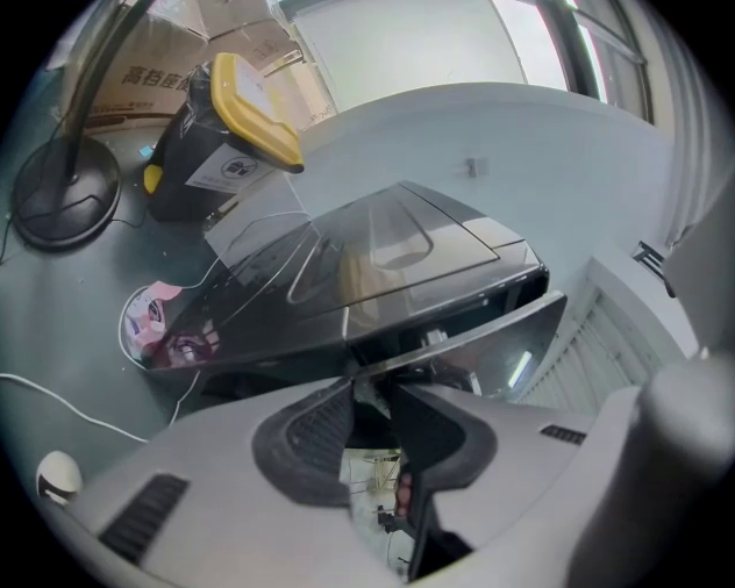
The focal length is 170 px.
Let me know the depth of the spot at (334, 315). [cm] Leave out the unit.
12.6
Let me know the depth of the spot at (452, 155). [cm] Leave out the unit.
57.6
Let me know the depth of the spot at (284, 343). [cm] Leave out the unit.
12.5
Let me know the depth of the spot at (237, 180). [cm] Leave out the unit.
46.7
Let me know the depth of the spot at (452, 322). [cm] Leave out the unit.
10.6
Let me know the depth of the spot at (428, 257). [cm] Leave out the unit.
13.2
